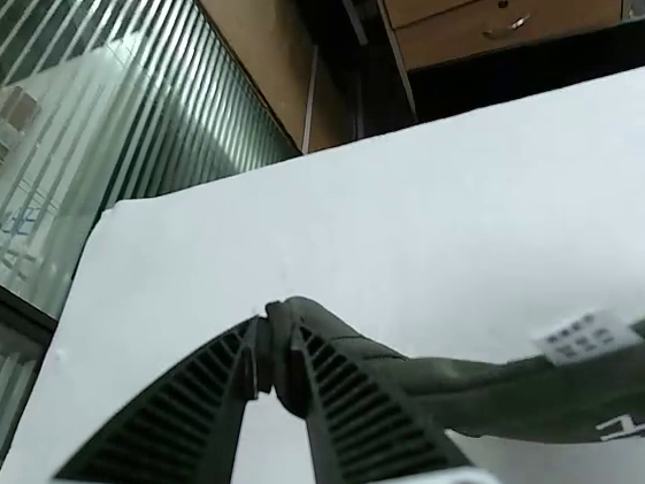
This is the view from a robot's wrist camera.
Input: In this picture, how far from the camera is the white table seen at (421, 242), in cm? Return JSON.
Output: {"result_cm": 47.1}
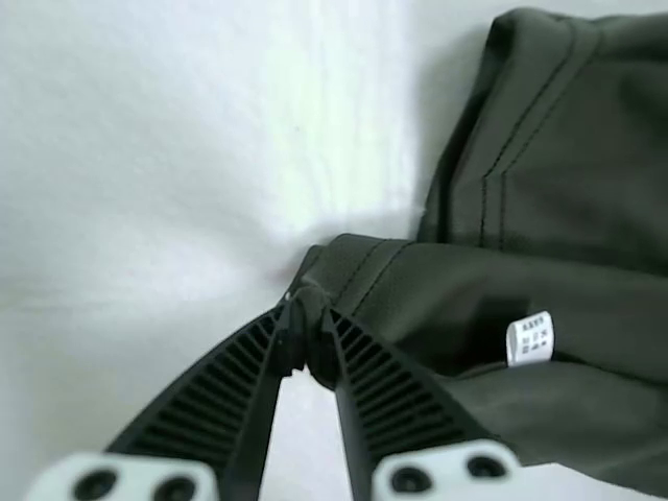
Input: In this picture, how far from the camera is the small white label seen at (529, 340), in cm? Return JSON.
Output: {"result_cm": 14.4}
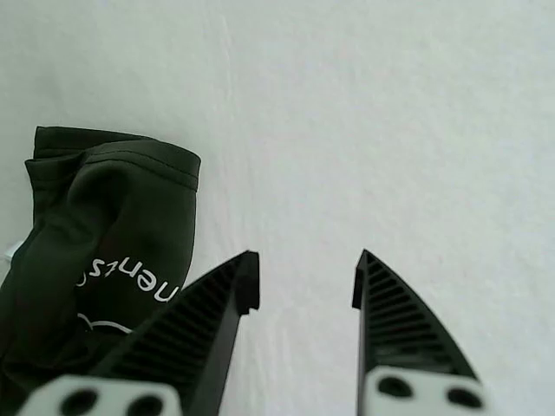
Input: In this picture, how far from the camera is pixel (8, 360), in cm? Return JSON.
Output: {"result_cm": 21.8}
